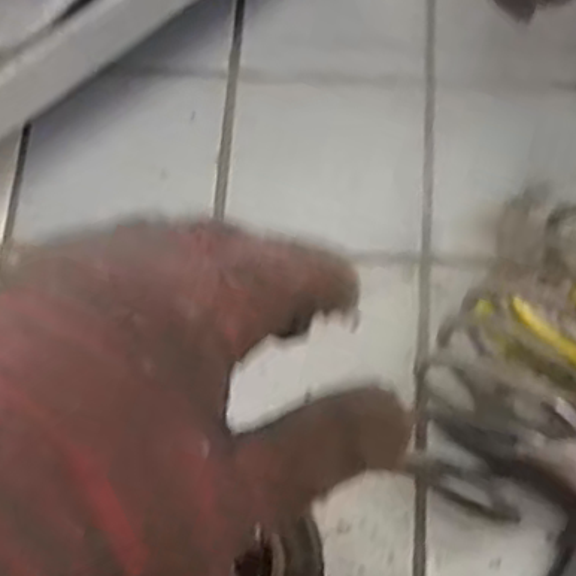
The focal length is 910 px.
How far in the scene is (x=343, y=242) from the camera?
0.927 m

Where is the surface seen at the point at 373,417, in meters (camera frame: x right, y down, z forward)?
(0.025, 0.038, 0.264)

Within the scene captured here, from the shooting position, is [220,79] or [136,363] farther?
[220,79]

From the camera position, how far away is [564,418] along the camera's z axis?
2.275 feet

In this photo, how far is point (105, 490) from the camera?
23.5 cm

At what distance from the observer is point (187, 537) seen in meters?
0.243

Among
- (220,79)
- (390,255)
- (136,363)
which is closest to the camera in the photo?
(136,363)

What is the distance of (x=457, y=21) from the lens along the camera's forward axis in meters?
1.024

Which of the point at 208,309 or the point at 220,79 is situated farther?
the point at 220,79

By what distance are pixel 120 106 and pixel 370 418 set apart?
2.611 ft

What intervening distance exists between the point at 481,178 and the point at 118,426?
2.497ft

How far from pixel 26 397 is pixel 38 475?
0.021 meters

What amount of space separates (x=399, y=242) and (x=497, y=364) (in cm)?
16.2

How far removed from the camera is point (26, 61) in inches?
33.29

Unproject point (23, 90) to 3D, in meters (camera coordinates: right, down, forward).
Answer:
(-0.234, -0.174, 0.852)

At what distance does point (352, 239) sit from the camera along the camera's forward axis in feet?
3.041

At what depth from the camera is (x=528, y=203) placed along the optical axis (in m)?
0.924

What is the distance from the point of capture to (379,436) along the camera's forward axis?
0.856 feet

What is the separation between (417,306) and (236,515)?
664 millimetres

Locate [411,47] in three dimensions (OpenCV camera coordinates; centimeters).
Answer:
(13.8, -26.4, 102.2)

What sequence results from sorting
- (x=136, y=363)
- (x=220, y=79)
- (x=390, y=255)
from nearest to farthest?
1. (x=136, y=363)
2. (x=390, y=255)
3. (x=220, y=79)

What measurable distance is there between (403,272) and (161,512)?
68.4 cm

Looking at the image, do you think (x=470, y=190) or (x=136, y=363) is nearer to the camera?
(x=136, y=363)
